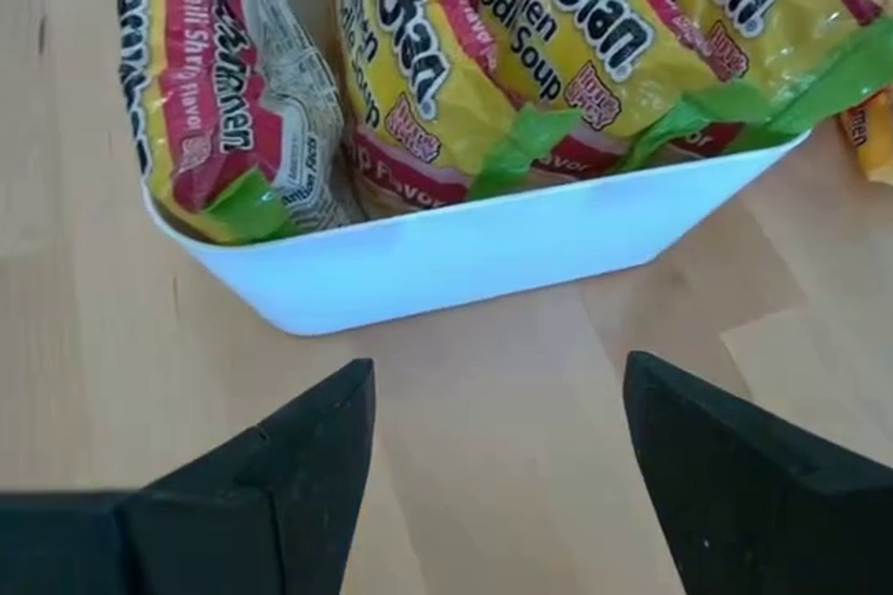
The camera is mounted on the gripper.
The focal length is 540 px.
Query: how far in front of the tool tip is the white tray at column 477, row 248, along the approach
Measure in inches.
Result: 2.4
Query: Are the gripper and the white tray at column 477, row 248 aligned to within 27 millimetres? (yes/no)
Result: Yes.
